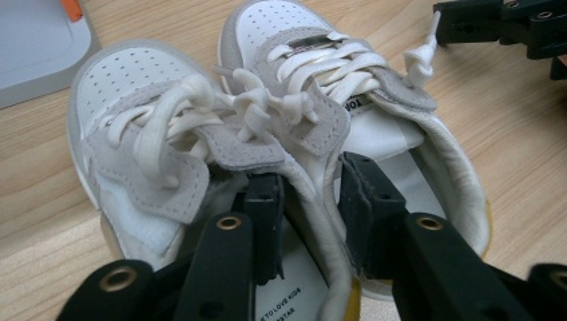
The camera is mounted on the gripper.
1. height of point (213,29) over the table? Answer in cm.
~0.0 centimetres
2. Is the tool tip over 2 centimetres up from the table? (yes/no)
Yes
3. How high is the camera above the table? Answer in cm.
~14.5 centimetres
